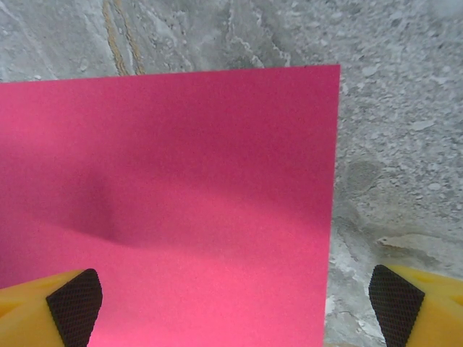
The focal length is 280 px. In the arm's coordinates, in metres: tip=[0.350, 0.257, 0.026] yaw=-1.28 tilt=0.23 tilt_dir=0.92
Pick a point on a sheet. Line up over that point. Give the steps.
Sheet: at (181, 181)
Where the gripper would land: (239, 261)
Gap right in the image ≈ -0.020 m
Gap up in the image ≈ 0.030 m
Image right, in the arm's axes = (cos(yaw), sin(yaw)) = (cos(-1.28), sin(-1.28)) = (0.287, -0.958)
Image up, in the arm's axes = (-sin(yaw), cos(yaw)) = (0.958, 0.287)
Move = gap right × image right + gap up × image up = -0.020 × (0.287, -0.958) + 0.030 × (0.958, 0.287) = (0.023, 0.028) m
New position = tip + move = (0.350, 0.257) + (0.023, 0.028) = (0.373, 0.285) m
Length of the move = √(0.023² + 0.028²) = 0.036 m
Lined up to begin with (within 0.02 m)? 0.036 ≥ 0.02, so no
